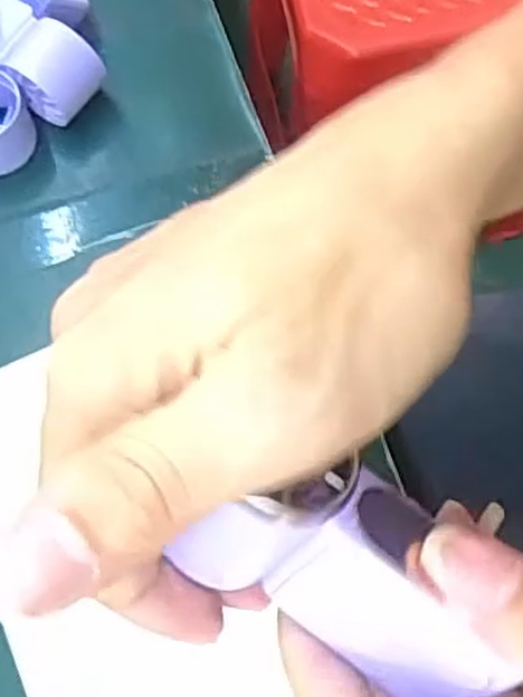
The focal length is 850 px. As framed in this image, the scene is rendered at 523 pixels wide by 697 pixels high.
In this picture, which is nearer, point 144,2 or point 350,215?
point 350,215

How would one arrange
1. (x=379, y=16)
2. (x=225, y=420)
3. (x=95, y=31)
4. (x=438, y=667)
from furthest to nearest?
(x=379, y=16)
(x=95, y=31)
(x=438, y=667)
(x=225, y=420)

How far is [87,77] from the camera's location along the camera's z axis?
0.369m

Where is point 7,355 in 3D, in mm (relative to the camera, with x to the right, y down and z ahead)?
(-109, 2, 362)

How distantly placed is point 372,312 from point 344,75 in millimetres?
670

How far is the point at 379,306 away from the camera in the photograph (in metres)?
0.164

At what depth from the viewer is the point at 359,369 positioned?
16.0 centimetres

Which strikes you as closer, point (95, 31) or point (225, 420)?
point (225, 420)

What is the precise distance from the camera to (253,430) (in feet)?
0.501

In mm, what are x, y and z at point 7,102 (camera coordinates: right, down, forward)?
(-121, -118, 394)

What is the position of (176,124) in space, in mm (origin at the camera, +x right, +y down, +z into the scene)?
(-40, -107, 393)

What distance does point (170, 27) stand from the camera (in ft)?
1.349

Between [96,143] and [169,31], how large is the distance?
0.232 ft

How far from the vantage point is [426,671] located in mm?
205

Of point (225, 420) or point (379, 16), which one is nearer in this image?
point (225, 420)

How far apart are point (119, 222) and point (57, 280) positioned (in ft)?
0.124

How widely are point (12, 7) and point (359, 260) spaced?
0.293 m

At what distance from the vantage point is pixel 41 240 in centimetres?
37.9

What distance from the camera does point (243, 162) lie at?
38.1cm

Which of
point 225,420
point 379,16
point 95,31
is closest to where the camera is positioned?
point 225,420

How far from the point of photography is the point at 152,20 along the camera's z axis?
41.4 cm

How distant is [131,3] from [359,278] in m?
0.311

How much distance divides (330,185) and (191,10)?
0.906 feet
